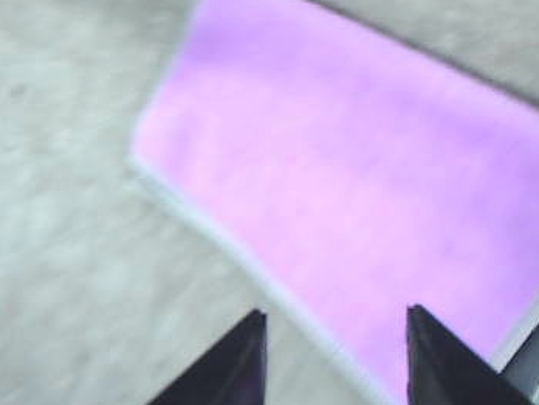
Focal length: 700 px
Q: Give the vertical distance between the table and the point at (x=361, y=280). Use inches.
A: 0.0 in
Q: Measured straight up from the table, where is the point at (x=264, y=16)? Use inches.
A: 0.7 in
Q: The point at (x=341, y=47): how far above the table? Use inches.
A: 0.6 in
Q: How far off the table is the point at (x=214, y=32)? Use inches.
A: 0.7 in
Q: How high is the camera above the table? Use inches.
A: 10.4 in
